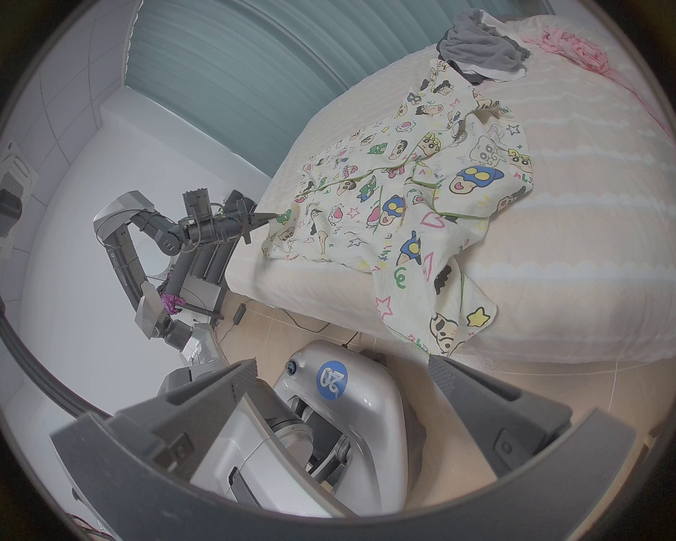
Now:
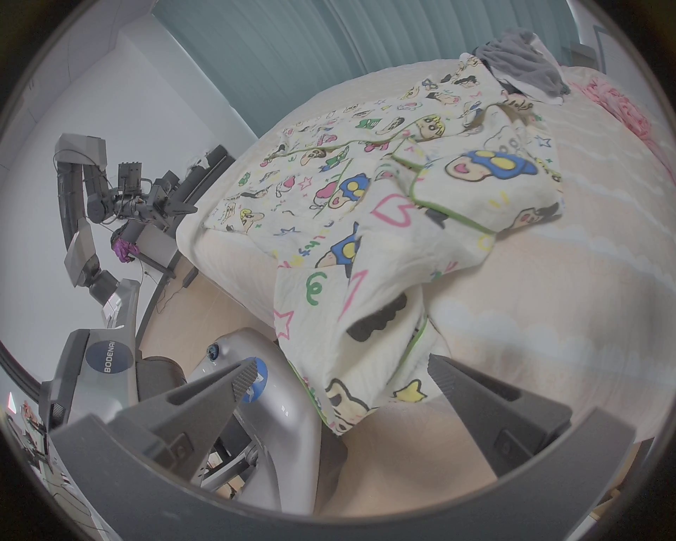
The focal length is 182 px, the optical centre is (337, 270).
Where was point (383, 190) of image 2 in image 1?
[422, 210]
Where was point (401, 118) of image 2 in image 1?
[404, 141]
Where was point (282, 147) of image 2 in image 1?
[311, 183]
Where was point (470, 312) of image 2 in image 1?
[485, 267]
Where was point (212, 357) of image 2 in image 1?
[291, 372]
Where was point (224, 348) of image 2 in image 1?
[300, 362]
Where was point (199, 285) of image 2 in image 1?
[250, 320]
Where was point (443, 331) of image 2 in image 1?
[474, 281]
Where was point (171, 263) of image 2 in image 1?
[216, 307]
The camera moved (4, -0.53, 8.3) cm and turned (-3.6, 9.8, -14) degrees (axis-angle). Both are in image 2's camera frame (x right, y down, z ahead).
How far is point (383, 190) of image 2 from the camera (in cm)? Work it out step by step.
Match in image 1: (422, 210)
Lens distortion: too large to triangulate
Depth by eye ≈ 8.9 cm
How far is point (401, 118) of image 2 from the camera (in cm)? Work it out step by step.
Match in image 1: (404, 141)
Lens distortion: too large to triangulate
Depth by eye ≈ 21.2 cm
